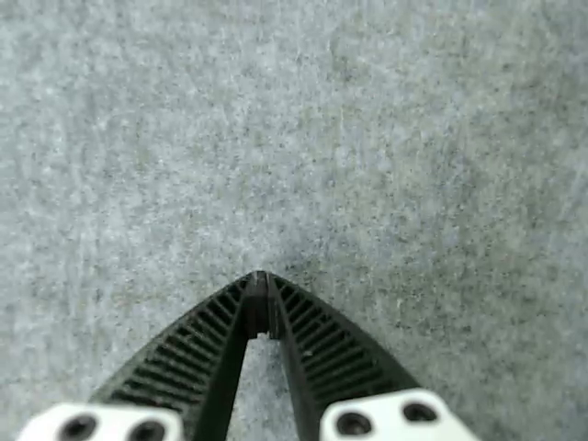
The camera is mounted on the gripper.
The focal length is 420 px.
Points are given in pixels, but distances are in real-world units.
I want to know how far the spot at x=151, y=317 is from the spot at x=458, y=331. 3.9 inches.
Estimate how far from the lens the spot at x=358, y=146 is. 5.4 inches.
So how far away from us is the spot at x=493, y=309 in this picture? 4.9 inches.
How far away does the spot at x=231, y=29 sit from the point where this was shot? 5.8 inches.
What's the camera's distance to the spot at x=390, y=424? 2.8 inches.
